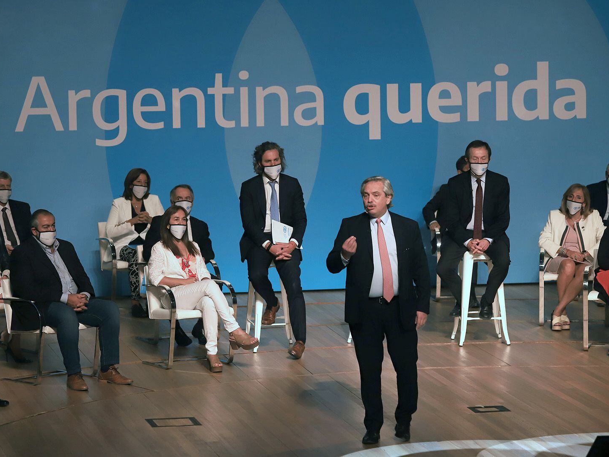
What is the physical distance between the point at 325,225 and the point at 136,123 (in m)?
2.32

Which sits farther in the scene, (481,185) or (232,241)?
(232,241)

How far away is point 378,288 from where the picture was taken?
9340 millimetres

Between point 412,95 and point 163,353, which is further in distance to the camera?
point 412,95

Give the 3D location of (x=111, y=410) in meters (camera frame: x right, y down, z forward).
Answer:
(-1.19, 1.12, 10.61)

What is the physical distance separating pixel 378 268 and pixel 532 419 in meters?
1.52

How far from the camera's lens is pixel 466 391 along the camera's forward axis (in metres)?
11.3

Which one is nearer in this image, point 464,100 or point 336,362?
point 336,362

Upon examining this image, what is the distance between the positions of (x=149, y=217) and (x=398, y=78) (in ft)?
10.8

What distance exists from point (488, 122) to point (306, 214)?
344 cm

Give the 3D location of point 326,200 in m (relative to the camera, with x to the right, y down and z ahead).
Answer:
(0.23, -0.30, 18.10)

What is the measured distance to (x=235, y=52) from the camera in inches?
692

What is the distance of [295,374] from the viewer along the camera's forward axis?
12203 mm

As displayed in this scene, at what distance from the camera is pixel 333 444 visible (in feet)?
30.7

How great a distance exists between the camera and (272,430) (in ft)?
32.3

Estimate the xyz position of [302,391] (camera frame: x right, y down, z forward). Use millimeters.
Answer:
(-14, 1077, 11360)

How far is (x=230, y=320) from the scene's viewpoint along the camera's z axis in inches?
495

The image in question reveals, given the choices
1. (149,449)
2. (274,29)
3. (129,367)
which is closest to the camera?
(149,449)

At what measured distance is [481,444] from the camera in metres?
9.23

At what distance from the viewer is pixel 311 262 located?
18.3 meters

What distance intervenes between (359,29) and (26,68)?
11.3 ft

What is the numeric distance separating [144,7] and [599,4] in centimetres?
489

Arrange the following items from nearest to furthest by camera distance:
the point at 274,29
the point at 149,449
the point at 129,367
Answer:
the point at 149,449 < the point at 129,367 < the point at 274,29
